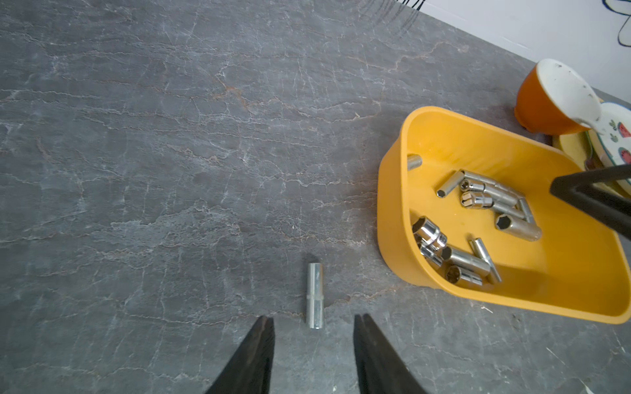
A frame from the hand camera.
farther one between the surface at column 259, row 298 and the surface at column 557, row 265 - the surface at column 557, row 265
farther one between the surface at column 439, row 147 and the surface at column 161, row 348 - the surface at column 439, row 147
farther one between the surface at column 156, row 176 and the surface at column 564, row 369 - the surface at column 564, row 369
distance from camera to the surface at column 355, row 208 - 23.4 centimetres
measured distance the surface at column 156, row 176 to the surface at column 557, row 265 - 43.7 centimetres
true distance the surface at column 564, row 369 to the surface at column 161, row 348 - 39.1 centimetres
